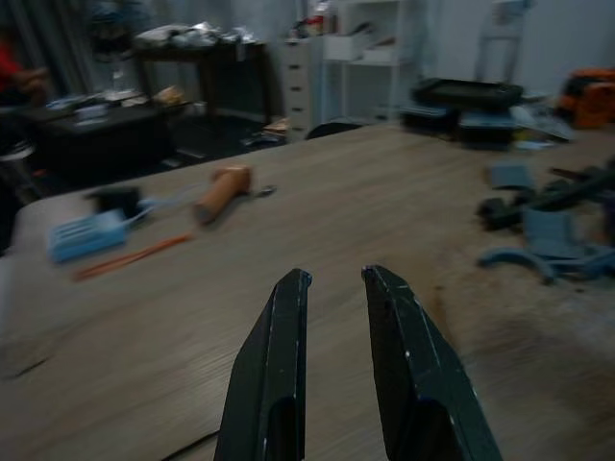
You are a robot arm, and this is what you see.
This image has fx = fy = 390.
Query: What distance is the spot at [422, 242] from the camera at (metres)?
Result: I'd say 0.408 m.
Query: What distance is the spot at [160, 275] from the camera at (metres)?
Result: I'd say 0.383 m.
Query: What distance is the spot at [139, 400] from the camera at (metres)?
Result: I'd say 0.257 m.
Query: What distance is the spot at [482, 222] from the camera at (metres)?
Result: I'd say 0.437 m.
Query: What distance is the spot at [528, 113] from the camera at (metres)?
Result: I'd say 0.683 m.
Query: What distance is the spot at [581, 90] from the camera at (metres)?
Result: I'd say 0.745 m.
